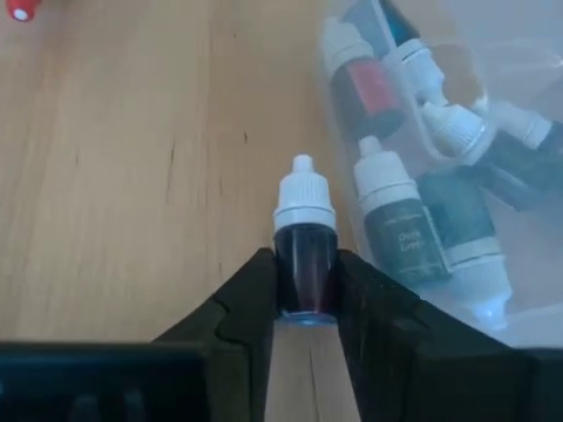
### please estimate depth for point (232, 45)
5.7 in.

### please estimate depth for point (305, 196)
4.0 in.

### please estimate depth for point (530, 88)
6.8 in.

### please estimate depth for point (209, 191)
4.6 in.

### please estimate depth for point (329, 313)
3.6 in.

